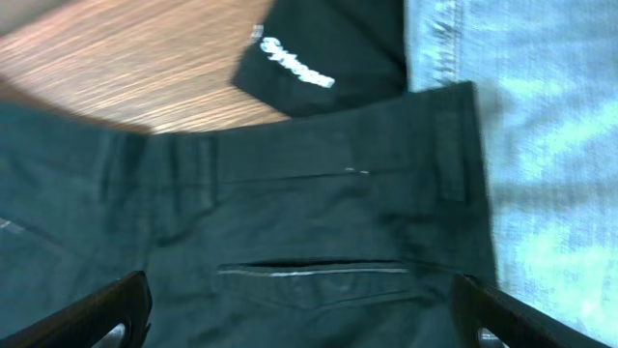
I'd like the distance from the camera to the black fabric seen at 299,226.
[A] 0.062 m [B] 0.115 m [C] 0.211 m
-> C
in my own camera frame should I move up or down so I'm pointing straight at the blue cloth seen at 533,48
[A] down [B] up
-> B
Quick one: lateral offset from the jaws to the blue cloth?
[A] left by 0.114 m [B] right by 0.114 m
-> B
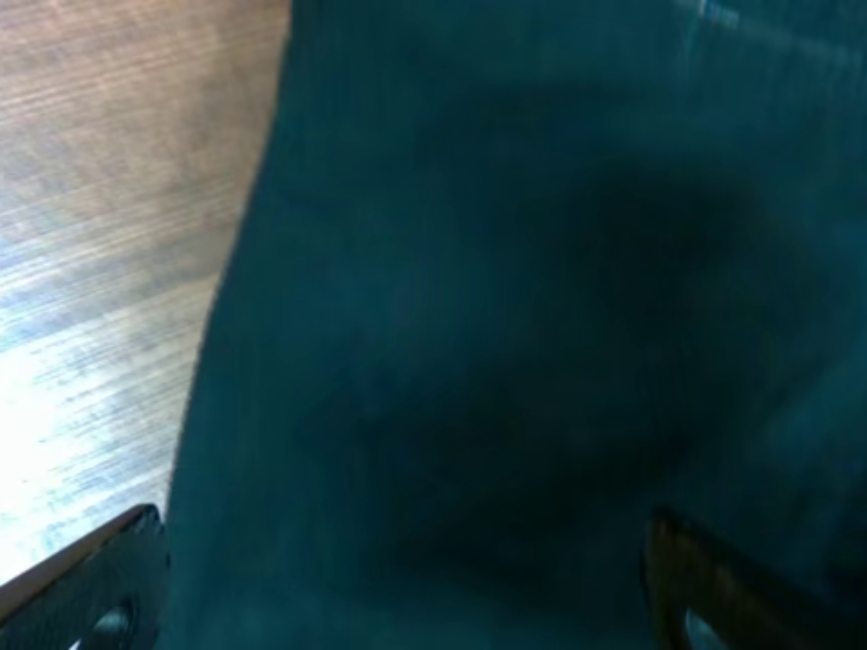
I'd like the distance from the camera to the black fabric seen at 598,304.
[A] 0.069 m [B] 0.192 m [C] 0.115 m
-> B
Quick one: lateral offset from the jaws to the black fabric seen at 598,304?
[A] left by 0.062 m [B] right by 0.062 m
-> B
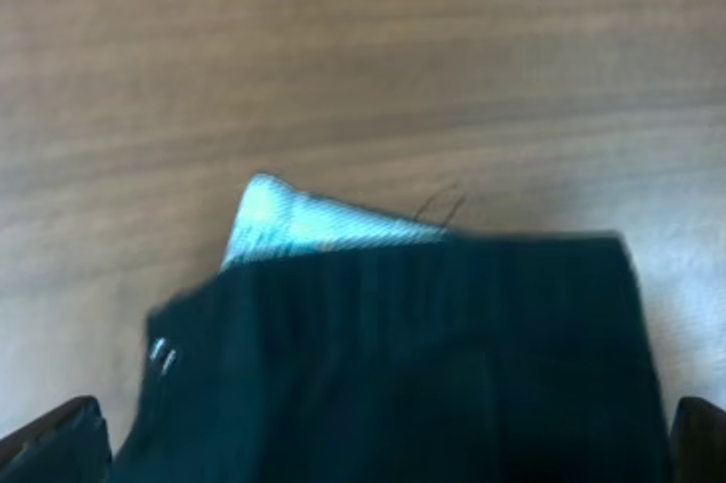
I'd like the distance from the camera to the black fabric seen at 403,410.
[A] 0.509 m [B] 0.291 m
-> B
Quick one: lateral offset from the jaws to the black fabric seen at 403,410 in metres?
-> right by 0.004 m
